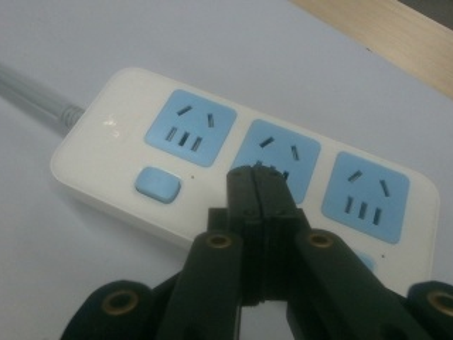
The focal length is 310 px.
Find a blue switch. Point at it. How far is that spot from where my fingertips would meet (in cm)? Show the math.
Where the fingertips would meet: at (248, 187), depth ≈ 11.2 cm
Blue switch: at (157, 184), depth ≈ 13.1 cm
Forward = object depth - fingertip depth = 13.1 - 11.2 = 1.9 cm
Right of the fingertips ≈ -3.7 cm
Down from the fingertips ≈ 0.0 cm
Straight-line distance = √(forward² + right² + down²) = √(1.9² + (-3.7)² + 0.0²) = 4.2 cm
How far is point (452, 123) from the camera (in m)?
0.191
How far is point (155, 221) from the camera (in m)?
0.126
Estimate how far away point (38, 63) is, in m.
0.193
